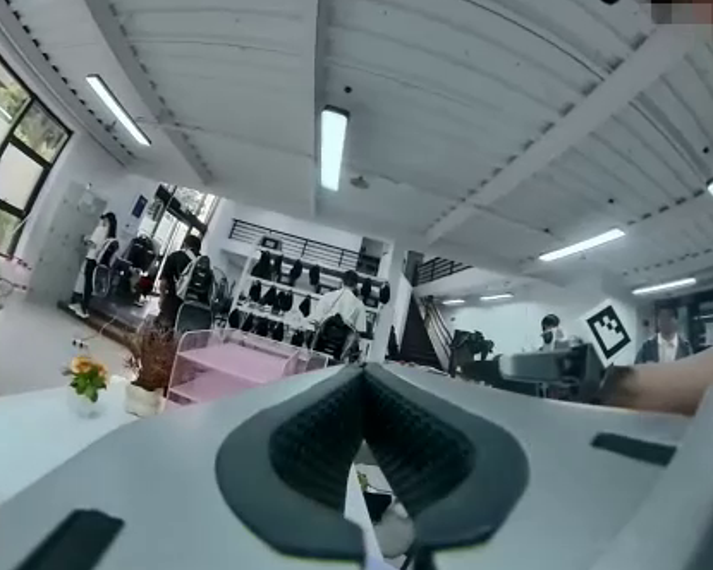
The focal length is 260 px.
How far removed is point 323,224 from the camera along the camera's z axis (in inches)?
159.63

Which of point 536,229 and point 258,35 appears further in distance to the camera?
point 536,229

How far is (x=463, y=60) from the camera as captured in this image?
1.227 meters

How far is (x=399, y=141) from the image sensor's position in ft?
7.168

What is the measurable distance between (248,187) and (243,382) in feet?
13.798

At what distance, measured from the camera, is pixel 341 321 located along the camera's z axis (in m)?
2.400

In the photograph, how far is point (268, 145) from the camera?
103.81 inches

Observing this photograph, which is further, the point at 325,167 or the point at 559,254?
the point at 559,254

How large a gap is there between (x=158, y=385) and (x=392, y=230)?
3910mm

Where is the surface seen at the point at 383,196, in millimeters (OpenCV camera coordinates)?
(367, -1177, 3297)

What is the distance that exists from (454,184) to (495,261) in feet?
7.650

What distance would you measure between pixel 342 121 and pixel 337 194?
1.970m

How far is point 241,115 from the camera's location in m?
2.218

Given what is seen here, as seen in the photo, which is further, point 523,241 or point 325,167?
point 523,241

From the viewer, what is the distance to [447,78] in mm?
1390

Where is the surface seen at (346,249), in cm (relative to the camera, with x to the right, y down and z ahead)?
(-22.8, -76.5, 560.4)

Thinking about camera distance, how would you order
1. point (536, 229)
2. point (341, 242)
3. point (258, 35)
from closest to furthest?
point (258, 35) → point (536, 229) → point (341, 242)

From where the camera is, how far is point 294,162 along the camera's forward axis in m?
2.916

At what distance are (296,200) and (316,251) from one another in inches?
65.16

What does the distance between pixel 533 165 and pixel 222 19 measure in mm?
2728

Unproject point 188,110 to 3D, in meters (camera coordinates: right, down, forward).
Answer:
(-1.931, -1.891, 2.213)

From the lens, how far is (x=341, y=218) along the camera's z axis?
4071 millimetres

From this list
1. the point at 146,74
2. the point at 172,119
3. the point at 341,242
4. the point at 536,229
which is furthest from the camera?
the point at 341,242
